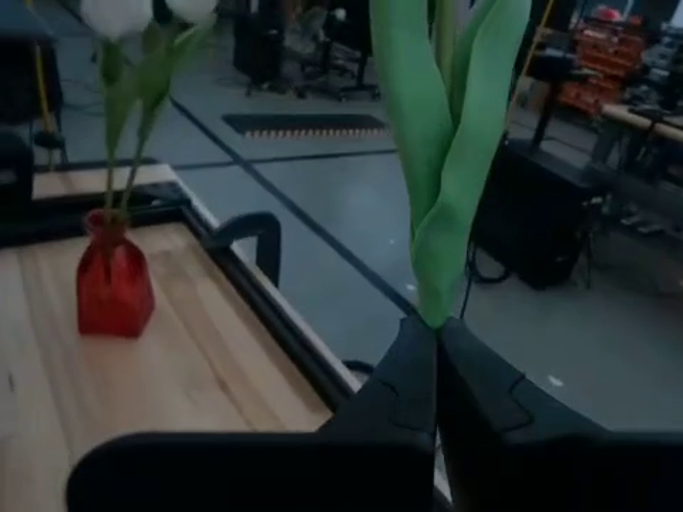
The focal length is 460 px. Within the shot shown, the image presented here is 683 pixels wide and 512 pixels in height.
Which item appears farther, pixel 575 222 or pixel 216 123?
pixel 216 123

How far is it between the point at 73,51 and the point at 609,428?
15.840 ft

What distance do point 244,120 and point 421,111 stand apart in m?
3.743

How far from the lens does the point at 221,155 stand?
117.86 inches

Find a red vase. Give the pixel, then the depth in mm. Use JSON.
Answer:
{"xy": [113, 290], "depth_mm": 428}

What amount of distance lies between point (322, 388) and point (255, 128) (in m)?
3.305

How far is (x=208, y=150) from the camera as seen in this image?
9.941ft

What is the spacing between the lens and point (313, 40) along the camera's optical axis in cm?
462.1

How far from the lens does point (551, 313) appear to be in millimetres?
2022

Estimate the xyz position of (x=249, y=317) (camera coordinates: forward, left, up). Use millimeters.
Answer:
(491, 93, -64)

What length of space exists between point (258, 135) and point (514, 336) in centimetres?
233.1

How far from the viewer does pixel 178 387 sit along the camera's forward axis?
40.4cm

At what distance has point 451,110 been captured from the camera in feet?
0.337

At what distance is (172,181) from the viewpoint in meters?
0.680

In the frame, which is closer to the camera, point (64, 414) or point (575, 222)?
point (64, 414)

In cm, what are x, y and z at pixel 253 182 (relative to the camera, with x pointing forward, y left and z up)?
(272.6, 49.3, 42.1)

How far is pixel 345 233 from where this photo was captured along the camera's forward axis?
7.814 ft
